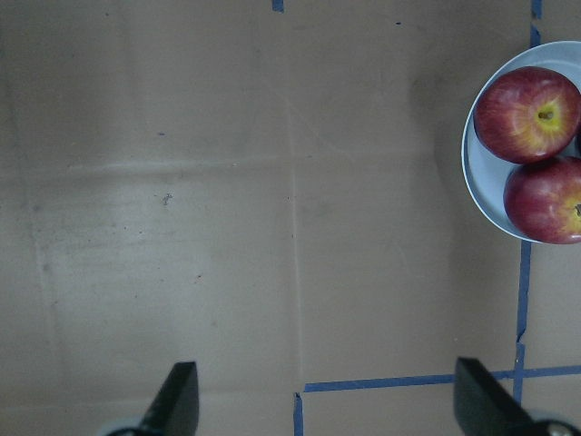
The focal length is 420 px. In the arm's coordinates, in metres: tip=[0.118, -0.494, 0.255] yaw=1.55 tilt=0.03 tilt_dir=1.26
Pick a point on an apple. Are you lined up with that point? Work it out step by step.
Apple: pixel (527, 113)
Spot straight below the gripper: (298, 248)
Offset right in the image ≈ 0.180 m
Offset up in the image ≈ 0.117 m
Image right, in the arm's axes = (cos(yaw), sin(yaw)) = (cos(1.55), sin(1.55)) = (0.021, 1.000)
Image up, in the arm's axes = (-sin(yaw), cos(yaw)) = (-1.000, 0.021)
Move = offset right × image right + offset up × image up = 0.180 × (0.021, 1.000) + 0.117 × (-1.000, 0.021) = (-0.113, 0.182) m
Goal = tip + move = (0.118, -0.494) + (-0.113, 0.182) = (0.005, -0.312) m
Distance to move = √((-0.113)² + 0.182²) = 0.214 m
Lined up (within 0.02 m)? 0.214 ≥ 0.02, so no
